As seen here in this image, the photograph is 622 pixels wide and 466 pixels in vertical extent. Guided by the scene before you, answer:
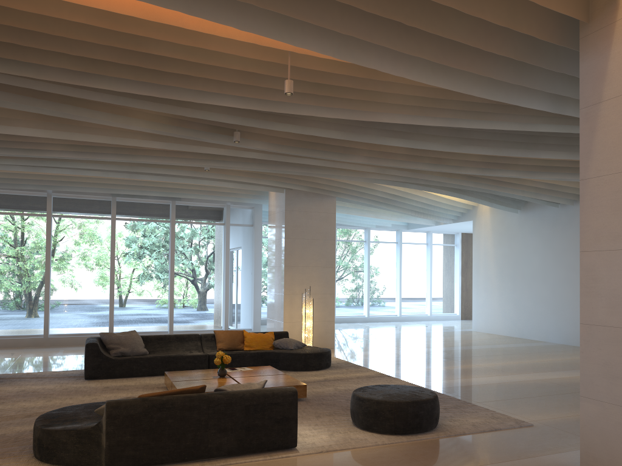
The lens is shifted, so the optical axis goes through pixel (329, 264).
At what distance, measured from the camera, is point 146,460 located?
447cm

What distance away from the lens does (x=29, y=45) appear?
4821 millimetres

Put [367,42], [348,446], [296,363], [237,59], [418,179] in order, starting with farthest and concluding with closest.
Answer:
[418,179] > [296,363] > [237,59] > [348,446] > [367,42]

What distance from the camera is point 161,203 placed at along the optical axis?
1352 cm

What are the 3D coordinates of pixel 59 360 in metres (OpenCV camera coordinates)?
(-5.11, 1.83, 10.20)

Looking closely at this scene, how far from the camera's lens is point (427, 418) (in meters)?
5.59

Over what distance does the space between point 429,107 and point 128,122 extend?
3707 mm

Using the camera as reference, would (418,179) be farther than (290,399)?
Yes

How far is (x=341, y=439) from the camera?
536 centimetres

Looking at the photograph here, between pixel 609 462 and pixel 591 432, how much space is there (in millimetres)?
261

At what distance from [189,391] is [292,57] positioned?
3.49m

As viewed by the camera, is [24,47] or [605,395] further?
[24,47]

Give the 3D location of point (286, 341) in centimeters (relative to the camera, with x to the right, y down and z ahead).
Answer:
(-78, 141, 977)

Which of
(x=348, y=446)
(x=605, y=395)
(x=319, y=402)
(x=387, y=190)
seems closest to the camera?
(x=605, y=395)

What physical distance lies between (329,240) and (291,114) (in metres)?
5.79

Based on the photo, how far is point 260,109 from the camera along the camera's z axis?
6056mm

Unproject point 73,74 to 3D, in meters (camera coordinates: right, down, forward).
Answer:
(-2.51, -1.86, 5.29)

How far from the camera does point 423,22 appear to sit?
4.42 metres

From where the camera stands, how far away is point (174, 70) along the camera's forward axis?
5402 millimetres

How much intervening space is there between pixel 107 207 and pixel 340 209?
20.2 ft

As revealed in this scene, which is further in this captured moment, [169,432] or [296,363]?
[296,363]

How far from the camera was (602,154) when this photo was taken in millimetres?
4503

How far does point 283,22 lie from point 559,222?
11.5 meters
